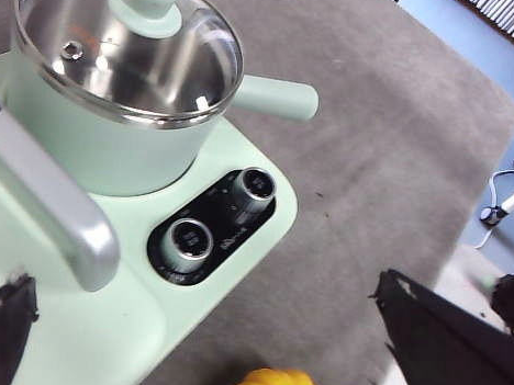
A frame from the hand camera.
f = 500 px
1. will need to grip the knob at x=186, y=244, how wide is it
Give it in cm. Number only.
3.3
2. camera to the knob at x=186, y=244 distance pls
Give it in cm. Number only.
33.8
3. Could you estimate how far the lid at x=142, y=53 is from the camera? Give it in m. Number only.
0.321
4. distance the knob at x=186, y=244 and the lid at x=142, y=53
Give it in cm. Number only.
13.0
